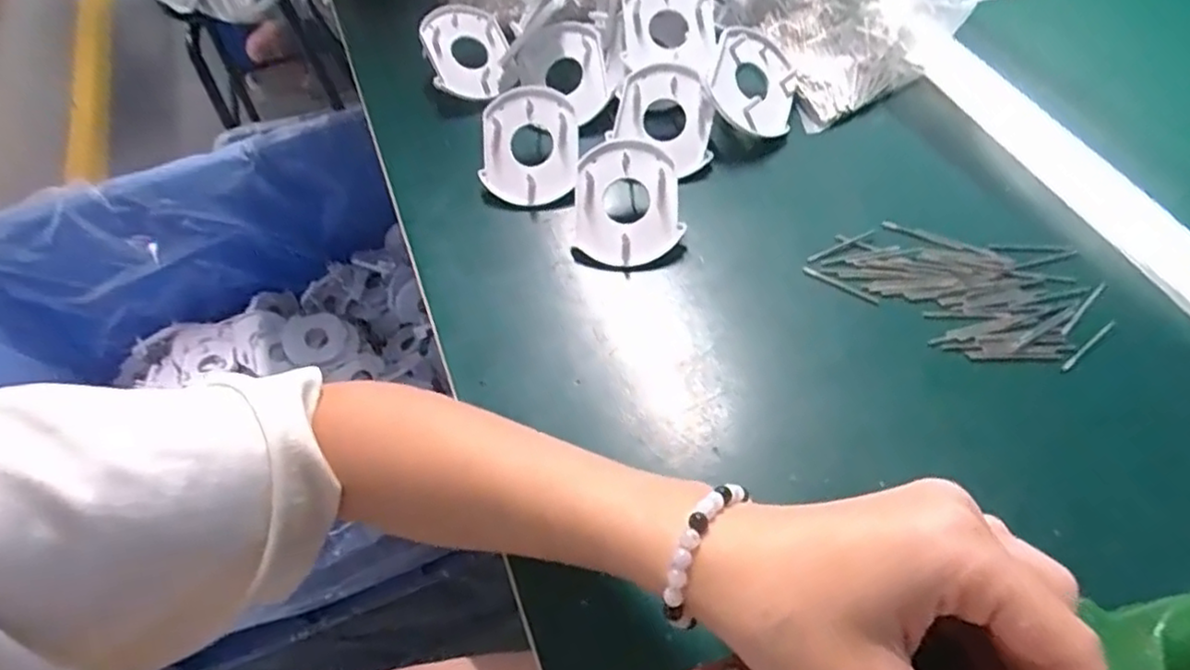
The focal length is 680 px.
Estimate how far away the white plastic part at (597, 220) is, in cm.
38.3
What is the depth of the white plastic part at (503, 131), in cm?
41.8
